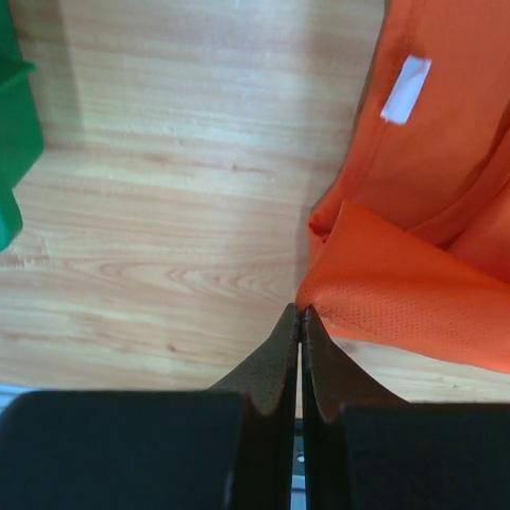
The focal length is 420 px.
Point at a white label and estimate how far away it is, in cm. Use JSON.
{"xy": [398, 106], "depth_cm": 16.6}
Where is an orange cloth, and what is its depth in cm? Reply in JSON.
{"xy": [507, 170], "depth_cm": 18.8}
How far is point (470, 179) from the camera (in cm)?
19.9
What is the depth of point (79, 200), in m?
0.223
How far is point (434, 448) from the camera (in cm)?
3.0
